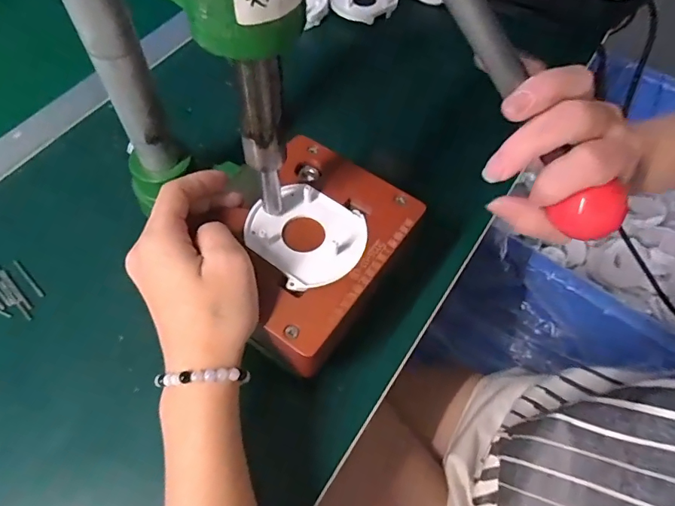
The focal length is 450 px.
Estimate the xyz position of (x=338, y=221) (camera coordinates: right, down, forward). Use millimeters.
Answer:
(0, -19, 269)

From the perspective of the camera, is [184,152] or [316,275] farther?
[184,152]

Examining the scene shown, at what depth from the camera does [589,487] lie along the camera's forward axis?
275 millimetres

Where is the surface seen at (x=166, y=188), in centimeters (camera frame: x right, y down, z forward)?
(-8.9, -3.3, 22.8)

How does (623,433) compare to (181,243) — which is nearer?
(181,243)

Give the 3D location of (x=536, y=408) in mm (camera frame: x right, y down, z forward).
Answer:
(168, 133, 395)

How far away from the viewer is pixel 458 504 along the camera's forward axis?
0.366 m

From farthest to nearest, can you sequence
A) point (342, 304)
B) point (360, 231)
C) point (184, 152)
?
point (184, 152) > point (360, 231) > point (342, 304)

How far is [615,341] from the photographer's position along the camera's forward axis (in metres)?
0.557

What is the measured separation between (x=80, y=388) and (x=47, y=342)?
42mm

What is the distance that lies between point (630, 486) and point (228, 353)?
23.3 cm

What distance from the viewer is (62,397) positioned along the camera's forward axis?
275 millimetres

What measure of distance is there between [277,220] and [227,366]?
94 mm

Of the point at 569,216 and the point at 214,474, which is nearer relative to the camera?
the point at 214,474

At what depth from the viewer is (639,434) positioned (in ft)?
0.828

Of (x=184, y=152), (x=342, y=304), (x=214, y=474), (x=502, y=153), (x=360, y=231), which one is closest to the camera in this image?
(x=214, y=474)

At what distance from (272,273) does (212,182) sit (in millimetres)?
63

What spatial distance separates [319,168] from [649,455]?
0.802ft

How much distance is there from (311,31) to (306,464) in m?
0.411

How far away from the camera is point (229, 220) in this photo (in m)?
0.261

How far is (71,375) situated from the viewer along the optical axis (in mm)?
281

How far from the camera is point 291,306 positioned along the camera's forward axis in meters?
0.239

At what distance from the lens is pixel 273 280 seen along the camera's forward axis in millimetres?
246
